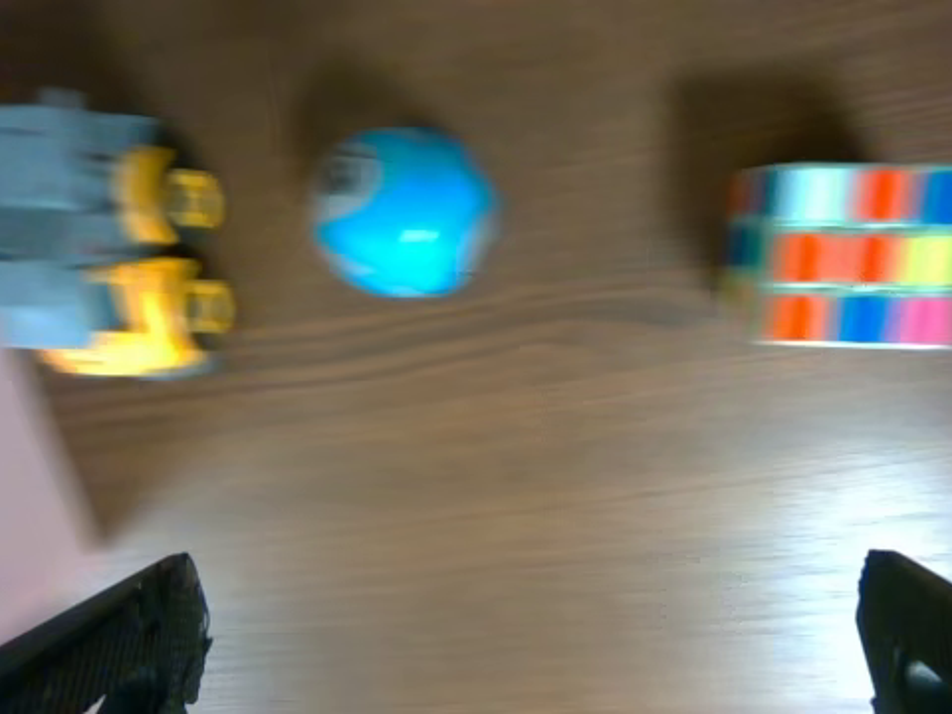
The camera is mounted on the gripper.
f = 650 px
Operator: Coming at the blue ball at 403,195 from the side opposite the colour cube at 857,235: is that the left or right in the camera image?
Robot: left
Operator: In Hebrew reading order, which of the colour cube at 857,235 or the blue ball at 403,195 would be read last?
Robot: the blue ball
